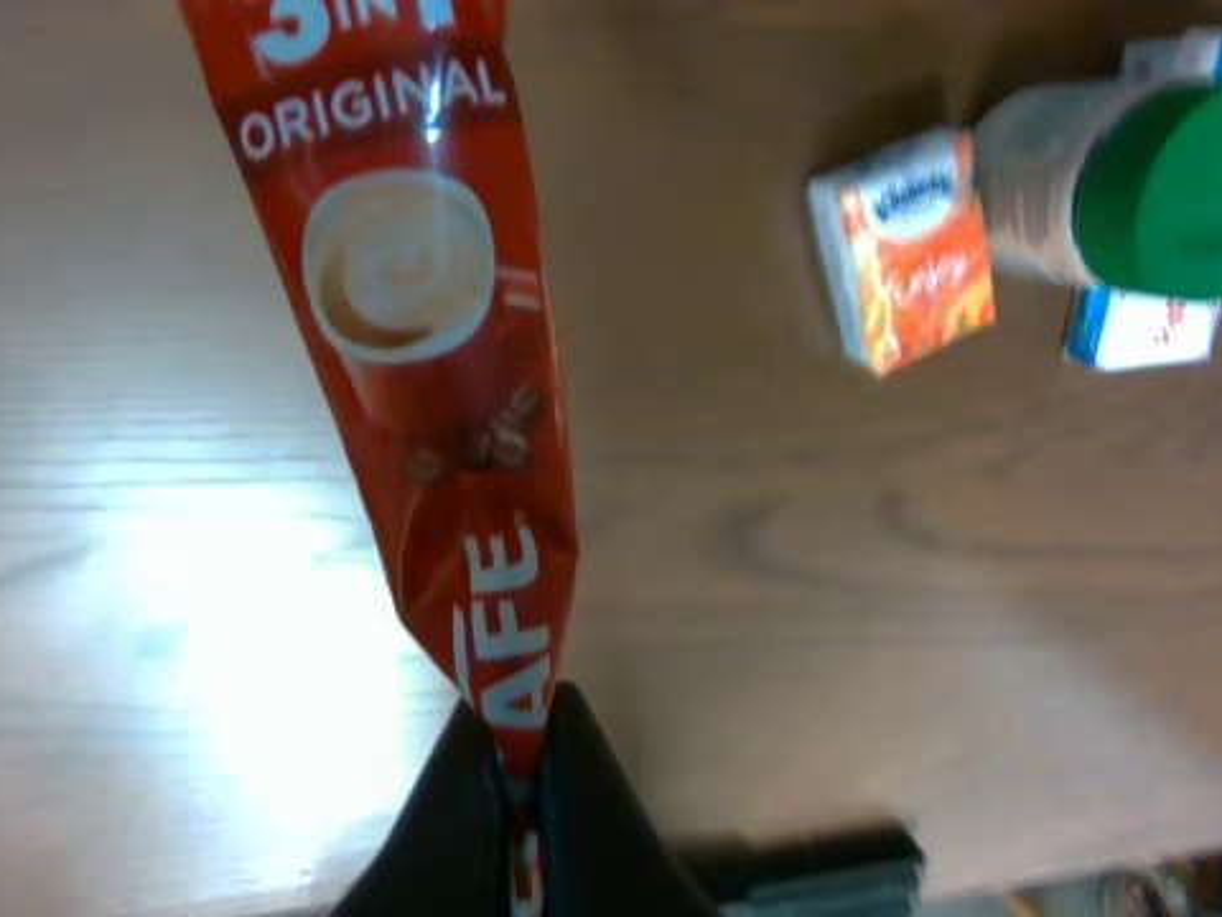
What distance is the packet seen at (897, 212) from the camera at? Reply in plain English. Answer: The distance from the camera to the packet seen at (897, 212) is 27.5 cm.
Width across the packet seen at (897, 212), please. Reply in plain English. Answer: The span of the packet seen at (897, 212) from edge to edge is 5.4 cm.
